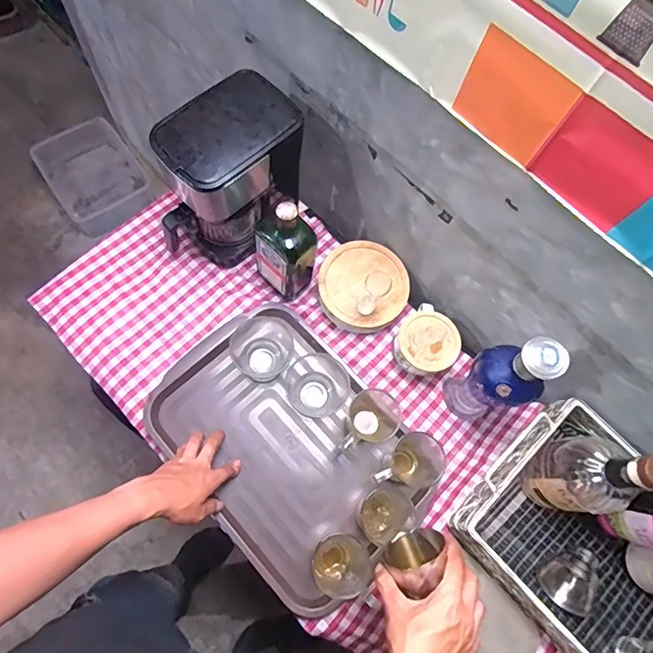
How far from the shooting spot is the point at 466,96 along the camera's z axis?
19.47 inches

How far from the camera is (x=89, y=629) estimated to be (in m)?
0.50

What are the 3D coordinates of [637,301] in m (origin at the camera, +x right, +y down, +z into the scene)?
(0.335, -0.028, 0.509)

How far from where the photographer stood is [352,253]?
2.608ft

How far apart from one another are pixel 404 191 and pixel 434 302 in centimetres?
21.1

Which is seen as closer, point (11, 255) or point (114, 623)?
point (114, 623)

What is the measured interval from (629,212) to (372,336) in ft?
1.43

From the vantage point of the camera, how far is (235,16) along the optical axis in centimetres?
69.5

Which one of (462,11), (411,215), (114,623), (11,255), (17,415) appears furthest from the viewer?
(11,255)

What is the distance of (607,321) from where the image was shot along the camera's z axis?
1.831ft

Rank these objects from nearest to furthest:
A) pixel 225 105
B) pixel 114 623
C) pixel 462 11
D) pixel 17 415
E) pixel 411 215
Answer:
pixel 462 11
pixel 114 623
pixel 225 105
pixel 411 215
pixel 17 415

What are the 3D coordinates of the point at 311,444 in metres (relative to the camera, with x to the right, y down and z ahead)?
(-0.024, 0.187, 0.746)

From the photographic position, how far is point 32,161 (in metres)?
1.50

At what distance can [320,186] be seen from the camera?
838mm

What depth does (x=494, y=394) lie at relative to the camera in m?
0.63

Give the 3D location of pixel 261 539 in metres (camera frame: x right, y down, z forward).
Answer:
(-0.096, 0.313, 0.690)

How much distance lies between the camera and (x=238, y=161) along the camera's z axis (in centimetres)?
60.8

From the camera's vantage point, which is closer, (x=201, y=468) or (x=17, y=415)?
(x=201, y=468)

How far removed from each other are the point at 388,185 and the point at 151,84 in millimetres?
778

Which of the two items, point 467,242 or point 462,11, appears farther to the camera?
point 467,242

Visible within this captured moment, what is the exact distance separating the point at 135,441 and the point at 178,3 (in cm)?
116.2

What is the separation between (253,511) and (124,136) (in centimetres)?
132.9

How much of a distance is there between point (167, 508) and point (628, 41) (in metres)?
0.65
